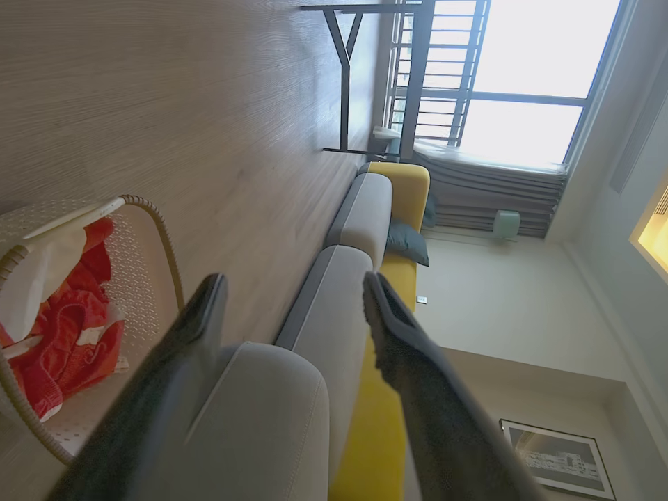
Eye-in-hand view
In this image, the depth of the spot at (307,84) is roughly 1.41 metres.
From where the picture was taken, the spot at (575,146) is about 3.45 metres away.
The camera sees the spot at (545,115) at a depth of 3.47 metres.
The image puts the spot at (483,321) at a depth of 2.87 metres.
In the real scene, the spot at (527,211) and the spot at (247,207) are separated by 3.62 metres, point to point.
